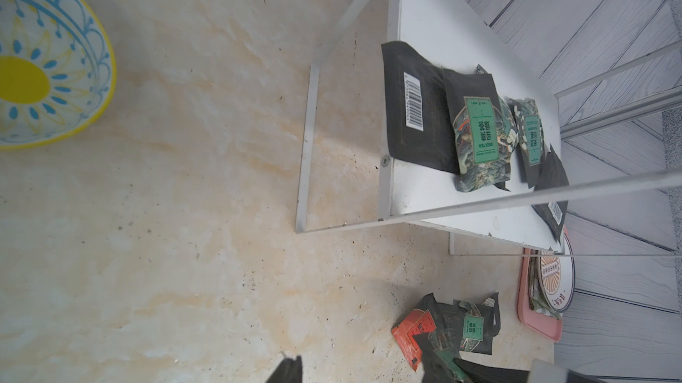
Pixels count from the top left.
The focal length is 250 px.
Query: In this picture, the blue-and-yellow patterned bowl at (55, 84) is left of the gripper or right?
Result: left
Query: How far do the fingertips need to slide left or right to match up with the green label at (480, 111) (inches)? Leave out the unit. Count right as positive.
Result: 4.1
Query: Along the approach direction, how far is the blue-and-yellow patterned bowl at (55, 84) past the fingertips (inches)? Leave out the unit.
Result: 5.8
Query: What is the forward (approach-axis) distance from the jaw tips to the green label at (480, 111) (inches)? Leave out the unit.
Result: 6.2
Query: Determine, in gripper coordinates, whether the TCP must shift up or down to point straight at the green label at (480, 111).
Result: up
